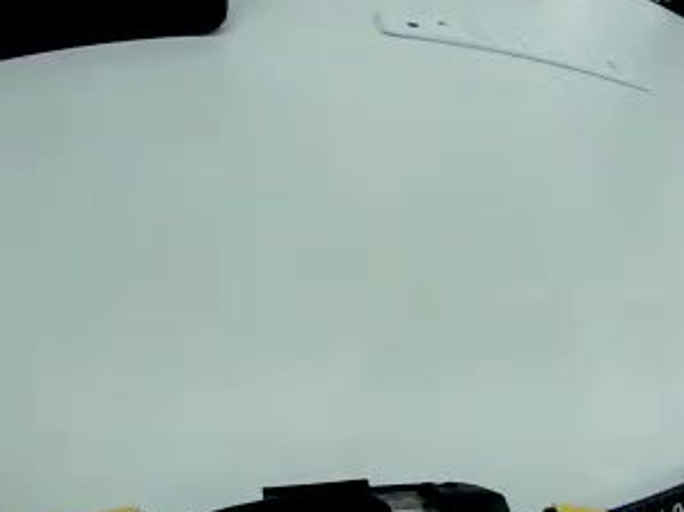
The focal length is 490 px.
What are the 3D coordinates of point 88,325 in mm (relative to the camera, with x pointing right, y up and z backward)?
(-105, -27, -179)

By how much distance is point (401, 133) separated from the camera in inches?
11.26

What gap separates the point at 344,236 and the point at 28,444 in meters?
0.164

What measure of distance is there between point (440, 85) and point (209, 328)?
0.250 m

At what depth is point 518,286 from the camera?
22.0 cm

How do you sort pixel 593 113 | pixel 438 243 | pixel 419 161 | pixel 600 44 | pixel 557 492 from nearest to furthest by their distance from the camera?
1. pixel 557 492
2. pixel 438 243
3. pixel 419 161
4. pixel 593 113
5. pixel 600 44

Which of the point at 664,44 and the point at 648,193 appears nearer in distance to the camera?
the point at 648,193

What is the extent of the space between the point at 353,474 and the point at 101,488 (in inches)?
3.53

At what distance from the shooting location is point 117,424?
155mm

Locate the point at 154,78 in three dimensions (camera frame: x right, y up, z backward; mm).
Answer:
(-129, 124, -301)

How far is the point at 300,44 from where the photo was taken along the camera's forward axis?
0.352 m

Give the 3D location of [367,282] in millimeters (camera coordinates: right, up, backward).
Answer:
(11, -11, -210)

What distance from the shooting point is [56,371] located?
0.164 m

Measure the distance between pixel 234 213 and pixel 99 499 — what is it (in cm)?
14.1

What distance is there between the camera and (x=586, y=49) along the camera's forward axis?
477 mm

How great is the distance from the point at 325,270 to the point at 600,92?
35.4 centimetres

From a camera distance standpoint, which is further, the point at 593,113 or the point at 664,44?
the point at 664,44

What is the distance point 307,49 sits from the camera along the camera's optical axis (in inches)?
13.68

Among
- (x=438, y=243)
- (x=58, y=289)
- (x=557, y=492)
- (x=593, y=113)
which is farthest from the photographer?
(x=593, y=113)

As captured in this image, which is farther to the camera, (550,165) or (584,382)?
(550,165)

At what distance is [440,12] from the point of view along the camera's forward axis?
0.450 m

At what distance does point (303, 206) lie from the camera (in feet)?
0.770

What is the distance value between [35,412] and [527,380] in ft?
0.656
